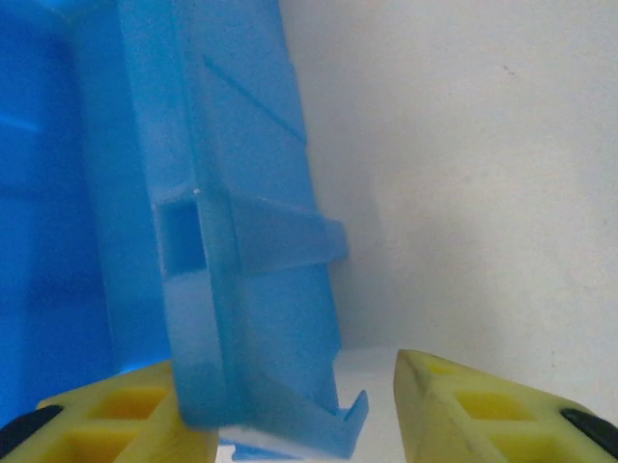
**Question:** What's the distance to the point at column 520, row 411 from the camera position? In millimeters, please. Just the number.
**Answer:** 66

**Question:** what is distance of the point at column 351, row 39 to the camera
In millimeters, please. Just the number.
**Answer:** 171

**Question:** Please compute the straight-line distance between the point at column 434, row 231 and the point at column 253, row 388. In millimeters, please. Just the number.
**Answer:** 112

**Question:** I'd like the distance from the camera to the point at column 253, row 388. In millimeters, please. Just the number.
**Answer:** 69

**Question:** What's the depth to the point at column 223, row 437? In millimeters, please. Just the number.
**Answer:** 67

